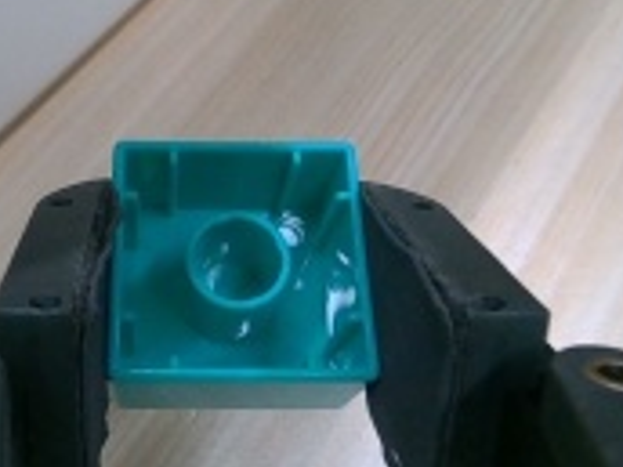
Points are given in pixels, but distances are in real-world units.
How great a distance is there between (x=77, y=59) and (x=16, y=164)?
1.22 inches

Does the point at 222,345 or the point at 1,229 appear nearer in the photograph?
the point at 222,345

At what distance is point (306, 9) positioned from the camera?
19.9cm

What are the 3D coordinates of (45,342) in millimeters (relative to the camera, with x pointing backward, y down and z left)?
(-70, 10, 25)

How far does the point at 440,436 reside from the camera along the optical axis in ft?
0.256

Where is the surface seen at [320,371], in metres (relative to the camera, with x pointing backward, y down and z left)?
(-0.091, 0.015, -0.001)

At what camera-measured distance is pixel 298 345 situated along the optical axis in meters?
0.097

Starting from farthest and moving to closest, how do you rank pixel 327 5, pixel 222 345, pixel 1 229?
pixel 327 5 > pixel 1 229 > pixel 222 345

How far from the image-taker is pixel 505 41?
0.211 meters

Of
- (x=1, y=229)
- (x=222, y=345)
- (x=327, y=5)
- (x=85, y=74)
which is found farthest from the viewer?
(x=327, y=5)

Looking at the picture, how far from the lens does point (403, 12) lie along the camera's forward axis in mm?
207

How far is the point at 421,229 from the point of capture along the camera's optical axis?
0.296 feet

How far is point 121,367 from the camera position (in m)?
0.090

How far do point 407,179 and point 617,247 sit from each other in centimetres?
5.0

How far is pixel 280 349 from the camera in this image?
97mm

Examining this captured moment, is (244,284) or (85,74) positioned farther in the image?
(85,74)

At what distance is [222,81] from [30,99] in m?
0.047

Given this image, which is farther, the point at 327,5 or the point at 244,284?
the point at 327,5

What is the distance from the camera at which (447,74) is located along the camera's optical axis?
20.2cm

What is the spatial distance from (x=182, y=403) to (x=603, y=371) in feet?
0.152

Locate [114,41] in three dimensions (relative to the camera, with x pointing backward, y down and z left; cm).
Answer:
(-18.0, -4.6, 4.7)

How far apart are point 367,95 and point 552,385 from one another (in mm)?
130
